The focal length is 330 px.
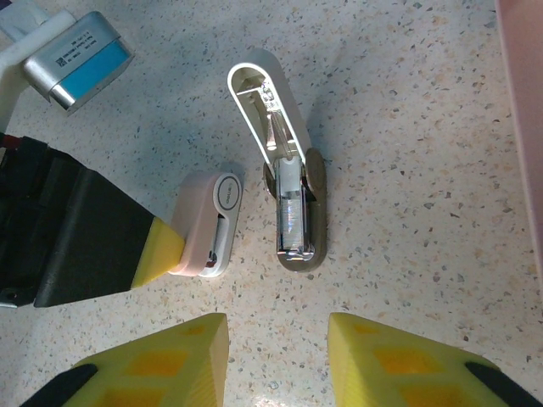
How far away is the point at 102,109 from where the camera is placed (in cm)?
31.3

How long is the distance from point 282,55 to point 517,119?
14.2 centimetres

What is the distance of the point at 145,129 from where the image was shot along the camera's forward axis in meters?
0.276

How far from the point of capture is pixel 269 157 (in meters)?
0.177

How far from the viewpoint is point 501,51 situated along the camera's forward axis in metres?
0.158

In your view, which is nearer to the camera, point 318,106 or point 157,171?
point 318,106

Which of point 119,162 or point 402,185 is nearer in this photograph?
point 402,185

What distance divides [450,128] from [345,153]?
0.175ft

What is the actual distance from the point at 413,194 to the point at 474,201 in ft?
0.087

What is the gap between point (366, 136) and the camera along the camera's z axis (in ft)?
0.598

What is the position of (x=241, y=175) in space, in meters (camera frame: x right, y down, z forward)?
(-0.021, -0.021, 0.219)

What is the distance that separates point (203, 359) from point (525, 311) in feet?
0.450

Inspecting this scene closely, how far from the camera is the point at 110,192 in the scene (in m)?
0.138

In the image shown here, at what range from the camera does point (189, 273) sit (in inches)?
7.33

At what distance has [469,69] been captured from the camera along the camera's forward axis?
0.534 ft

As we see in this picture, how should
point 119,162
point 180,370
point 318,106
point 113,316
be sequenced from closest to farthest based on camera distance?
point 180,370
point 318,106
point 113,316
point 119,162

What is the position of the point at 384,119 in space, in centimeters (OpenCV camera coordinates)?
(6.1, -4.7, 17.9)
